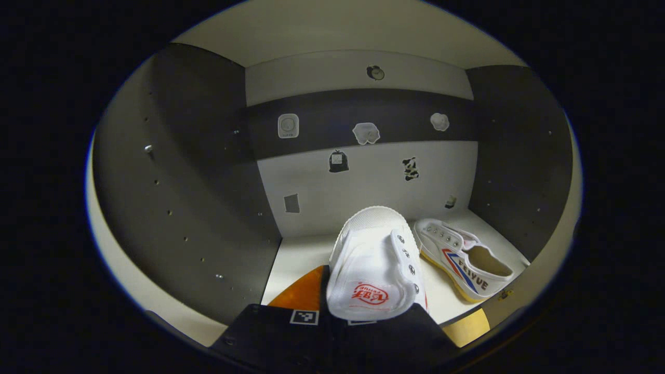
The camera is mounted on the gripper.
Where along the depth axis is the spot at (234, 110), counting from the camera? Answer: Around 7.5in
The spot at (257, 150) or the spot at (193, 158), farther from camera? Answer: The spot at (257, 150)
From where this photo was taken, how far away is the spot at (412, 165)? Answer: Around 11.4in
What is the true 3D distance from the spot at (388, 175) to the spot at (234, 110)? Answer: Around 11.5in
